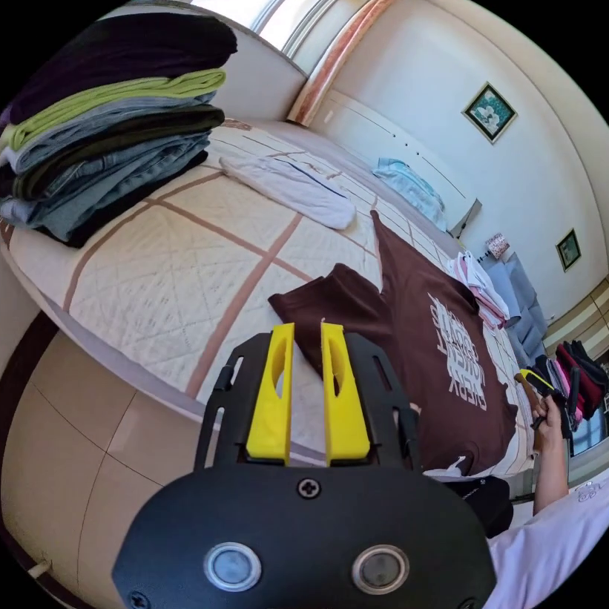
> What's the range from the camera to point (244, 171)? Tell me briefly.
The distance between the lens and point (244, 171) is 39.8 centimetres.
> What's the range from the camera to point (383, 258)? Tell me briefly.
The distance between the lens and point (383, 258) is 44.2 centimetres.
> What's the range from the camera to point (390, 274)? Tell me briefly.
The distance between the lens and point (390, 274) is 40.5 centimetres.
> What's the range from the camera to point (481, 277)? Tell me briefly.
The distance between the lens and point (481, 277) is 63.6 centimetres.
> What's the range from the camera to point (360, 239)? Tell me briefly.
The distance between the lens and point (360, 239) is 46.4 centimetres.
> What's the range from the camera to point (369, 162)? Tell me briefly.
The distance between the lens and point (369, 162) is 184.3 centimetres.
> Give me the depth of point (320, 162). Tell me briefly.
Measured from the camera, point (320, 162) is 82.3 centimetres away.
